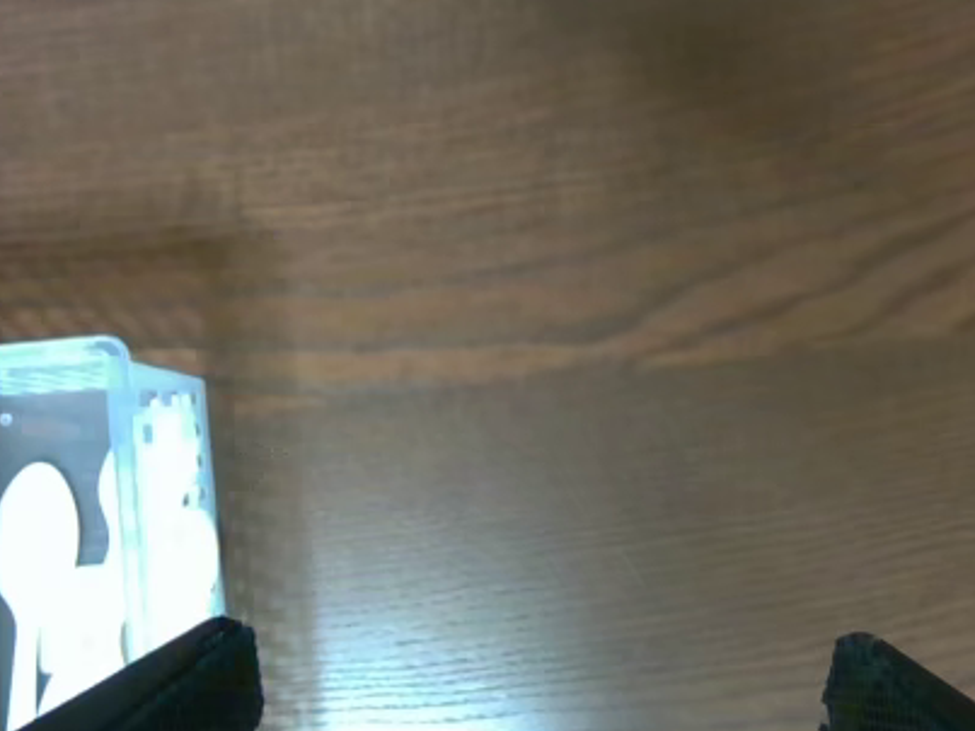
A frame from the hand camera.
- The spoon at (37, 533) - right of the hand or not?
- no
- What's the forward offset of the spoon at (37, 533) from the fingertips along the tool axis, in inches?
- 8.4 in ahead.
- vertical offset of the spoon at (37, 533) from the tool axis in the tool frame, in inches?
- Move the gripper 4.9 in down.
